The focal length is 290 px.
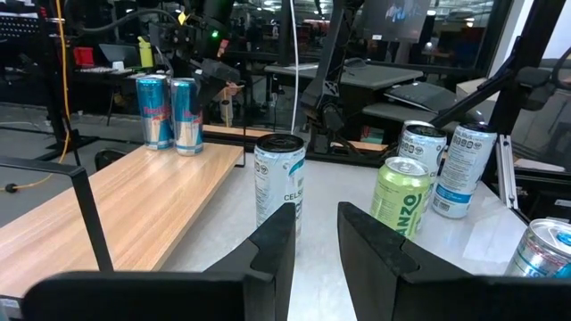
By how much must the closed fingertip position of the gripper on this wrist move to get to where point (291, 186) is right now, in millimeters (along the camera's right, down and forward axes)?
(-7, 7, 208)

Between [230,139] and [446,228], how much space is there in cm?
50.7

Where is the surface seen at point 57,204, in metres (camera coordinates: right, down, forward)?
(-0.294, 0.053, 0.365)

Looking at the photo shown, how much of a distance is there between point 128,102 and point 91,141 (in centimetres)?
82.0

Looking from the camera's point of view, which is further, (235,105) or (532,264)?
(235,105)

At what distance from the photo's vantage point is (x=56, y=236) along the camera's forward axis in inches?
12.29

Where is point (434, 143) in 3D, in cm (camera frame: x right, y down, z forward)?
(19.4, -2.7, 38.2)

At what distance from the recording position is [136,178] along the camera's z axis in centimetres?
44.4

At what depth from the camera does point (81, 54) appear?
2136 mm

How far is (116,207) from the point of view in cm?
37.1

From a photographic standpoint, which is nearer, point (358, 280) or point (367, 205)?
point (358, 280)

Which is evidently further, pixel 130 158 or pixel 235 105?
pixel 235 105

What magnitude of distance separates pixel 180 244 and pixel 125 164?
195 mm

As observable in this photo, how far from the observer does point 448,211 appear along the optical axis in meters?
0.482

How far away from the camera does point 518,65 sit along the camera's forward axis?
0.529m

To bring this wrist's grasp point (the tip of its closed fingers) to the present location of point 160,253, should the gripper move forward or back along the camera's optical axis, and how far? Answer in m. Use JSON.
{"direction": "forward", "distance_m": 0.192}

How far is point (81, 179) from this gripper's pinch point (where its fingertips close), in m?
0.166

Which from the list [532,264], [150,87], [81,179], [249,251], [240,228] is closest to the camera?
[249,251]

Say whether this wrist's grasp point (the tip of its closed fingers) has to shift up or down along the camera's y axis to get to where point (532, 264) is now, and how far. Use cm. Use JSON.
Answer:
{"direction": "down", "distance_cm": 6.2}

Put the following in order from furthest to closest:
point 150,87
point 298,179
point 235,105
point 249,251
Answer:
point 235,105 → point 150,87 → point 298,179 → point 249,251

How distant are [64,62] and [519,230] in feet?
7.540

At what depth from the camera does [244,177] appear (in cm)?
57.2

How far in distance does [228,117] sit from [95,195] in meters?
2.354

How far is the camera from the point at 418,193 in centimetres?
34.9

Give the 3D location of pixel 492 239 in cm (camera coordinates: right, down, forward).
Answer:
(31.5, 11.7, 43.9)

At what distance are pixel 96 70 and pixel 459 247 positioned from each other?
2.344 meters

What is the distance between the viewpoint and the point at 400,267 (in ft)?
0.198
